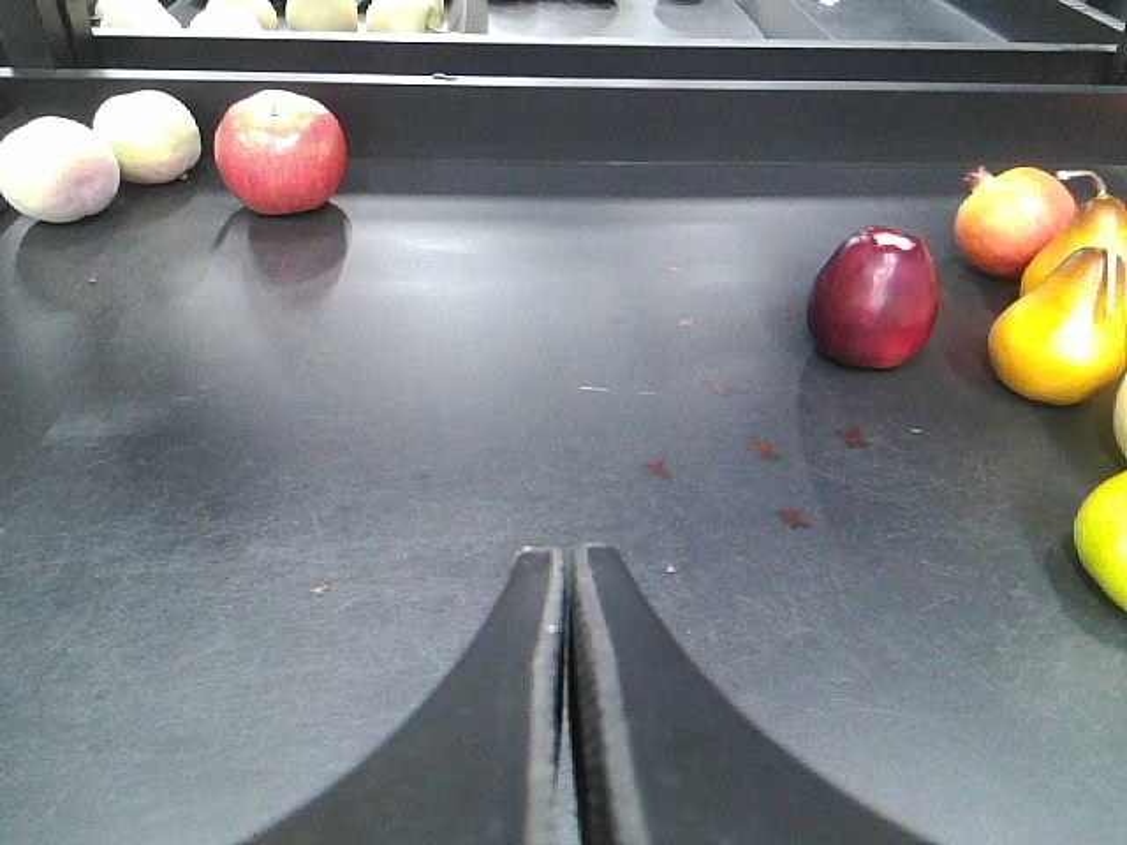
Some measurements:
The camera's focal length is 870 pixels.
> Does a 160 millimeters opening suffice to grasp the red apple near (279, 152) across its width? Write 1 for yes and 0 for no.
1
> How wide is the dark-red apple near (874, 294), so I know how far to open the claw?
Approximately 75 millimeters
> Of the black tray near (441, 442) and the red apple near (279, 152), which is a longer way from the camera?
The red apple
